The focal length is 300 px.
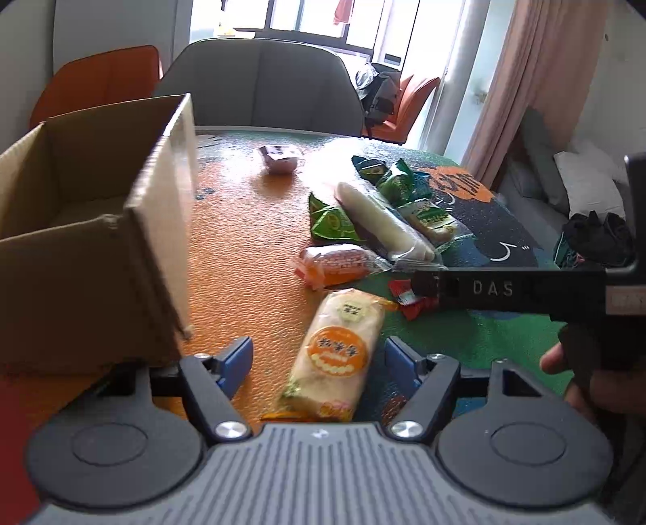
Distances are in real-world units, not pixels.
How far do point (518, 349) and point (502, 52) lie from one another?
1.839 m

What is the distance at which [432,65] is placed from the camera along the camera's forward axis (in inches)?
60.54

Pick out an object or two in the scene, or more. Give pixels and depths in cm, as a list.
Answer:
- orange label (337, 355): 13.2 cm
- cardboard box (93, 226): 6.6 cm

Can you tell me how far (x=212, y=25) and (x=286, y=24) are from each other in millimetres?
1958

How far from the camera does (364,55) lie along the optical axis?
2467 millimetres

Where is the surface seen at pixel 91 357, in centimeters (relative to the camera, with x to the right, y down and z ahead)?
(-10.4, 3.9, 10.4)

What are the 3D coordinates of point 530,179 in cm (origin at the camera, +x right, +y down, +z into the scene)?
(130.7, -56.8, 145.8)

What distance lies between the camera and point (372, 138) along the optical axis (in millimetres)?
1672

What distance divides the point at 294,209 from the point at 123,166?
0.168m

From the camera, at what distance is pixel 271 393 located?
0.146 m

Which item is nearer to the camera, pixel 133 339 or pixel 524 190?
pixel 133 339

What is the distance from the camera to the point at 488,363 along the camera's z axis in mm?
181

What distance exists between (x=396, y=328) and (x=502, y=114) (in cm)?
180.9

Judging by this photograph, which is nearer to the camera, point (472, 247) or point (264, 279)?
point (264, 279)

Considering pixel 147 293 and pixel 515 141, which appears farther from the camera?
pixel 515 141

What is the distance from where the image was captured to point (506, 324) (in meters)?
0.212

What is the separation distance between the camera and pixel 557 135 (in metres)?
1.459

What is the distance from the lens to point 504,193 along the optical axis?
1612 mm
